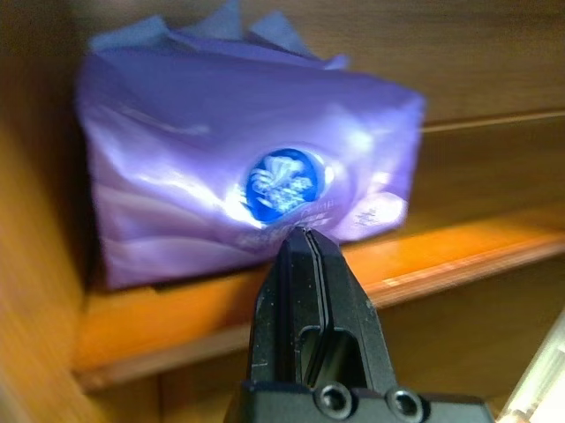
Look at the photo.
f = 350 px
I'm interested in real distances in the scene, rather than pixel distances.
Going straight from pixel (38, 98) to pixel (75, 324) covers 3 inches.
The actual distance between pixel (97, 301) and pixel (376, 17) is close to 11 inches.
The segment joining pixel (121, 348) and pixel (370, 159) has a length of 4 inches.
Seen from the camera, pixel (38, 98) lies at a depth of 4 inches.
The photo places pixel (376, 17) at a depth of 10 inches.
